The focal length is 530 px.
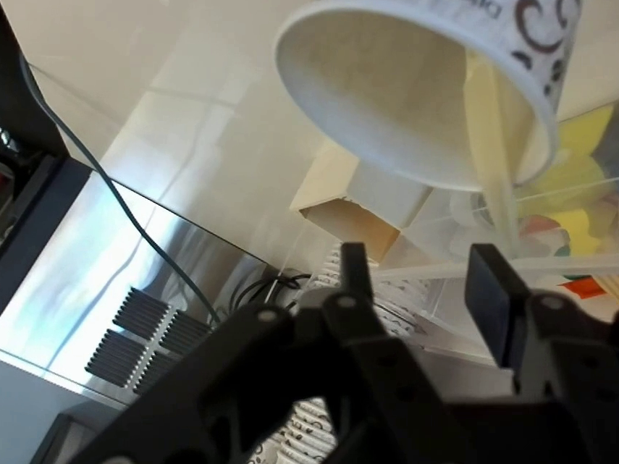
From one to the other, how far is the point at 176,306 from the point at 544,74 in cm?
123.0

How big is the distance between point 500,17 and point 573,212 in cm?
21.1

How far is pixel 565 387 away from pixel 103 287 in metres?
1.255

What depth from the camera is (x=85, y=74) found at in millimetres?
638

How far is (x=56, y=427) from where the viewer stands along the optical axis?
4.977 feet

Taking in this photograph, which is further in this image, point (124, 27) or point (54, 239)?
point (54, 239)

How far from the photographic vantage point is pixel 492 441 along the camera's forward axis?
0.281ft

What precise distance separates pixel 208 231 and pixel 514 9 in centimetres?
125.5

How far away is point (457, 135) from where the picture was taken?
0.188m

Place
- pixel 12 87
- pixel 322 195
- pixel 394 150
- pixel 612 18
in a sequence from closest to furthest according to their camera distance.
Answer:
pixel 394 150
pixel 612 18
pixel 322 195
pixel 12 87

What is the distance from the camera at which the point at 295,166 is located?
0.598 meters

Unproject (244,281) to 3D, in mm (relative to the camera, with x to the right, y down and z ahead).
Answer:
(-167, 126, 1365)

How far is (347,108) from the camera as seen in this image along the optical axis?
0.191m

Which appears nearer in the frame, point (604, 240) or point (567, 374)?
point (567, 374)

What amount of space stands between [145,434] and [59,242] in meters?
1.249

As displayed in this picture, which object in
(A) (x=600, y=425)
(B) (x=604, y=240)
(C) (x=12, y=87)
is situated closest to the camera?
(A) (x=600, y=425)

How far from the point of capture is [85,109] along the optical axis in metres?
0.797

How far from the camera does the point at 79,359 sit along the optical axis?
1190mm

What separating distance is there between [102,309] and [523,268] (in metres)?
1.150

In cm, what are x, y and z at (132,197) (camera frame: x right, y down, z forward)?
(-42.6, -8.4, 129.0)

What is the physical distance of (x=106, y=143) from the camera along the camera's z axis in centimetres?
94.3

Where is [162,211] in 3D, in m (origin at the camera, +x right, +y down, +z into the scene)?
(-0.360, -0.052, 1.309)
